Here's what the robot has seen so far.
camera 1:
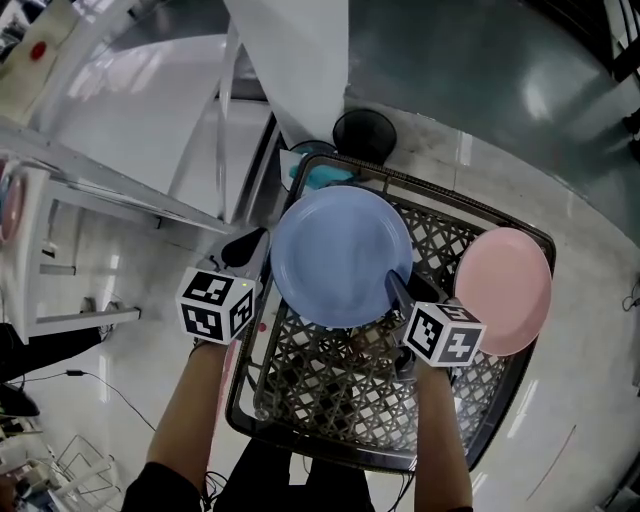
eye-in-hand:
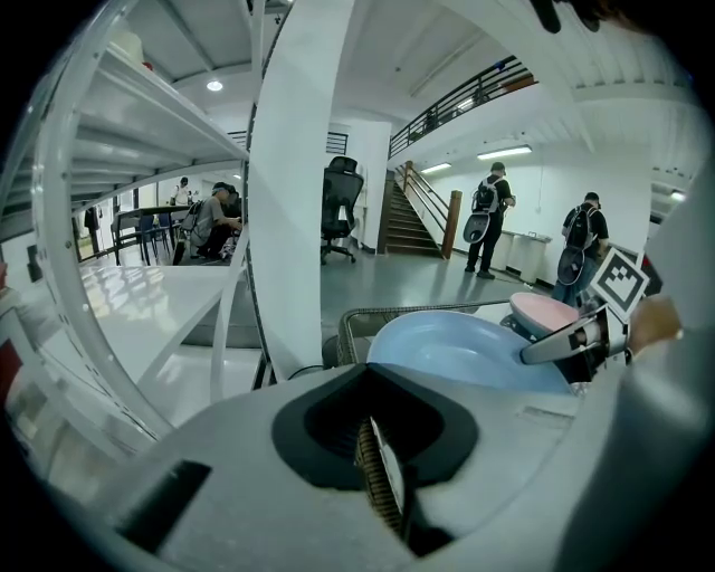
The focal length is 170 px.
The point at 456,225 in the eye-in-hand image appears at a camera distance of 2.70 meters.
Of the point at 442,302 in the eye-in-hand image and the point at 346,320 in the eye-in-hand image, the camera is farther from the point at 442,302 in the eye-in-hand image.
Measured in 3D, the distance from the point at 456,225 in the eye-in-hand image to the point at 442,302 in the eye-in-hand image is 2.16 meters.
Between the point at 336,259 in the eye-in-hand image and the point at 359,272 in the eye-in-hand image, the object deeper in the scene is the point at 336,259 in the eye-in-hand image.
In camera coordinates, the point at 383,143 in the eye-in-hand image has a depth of 2.08 meters.
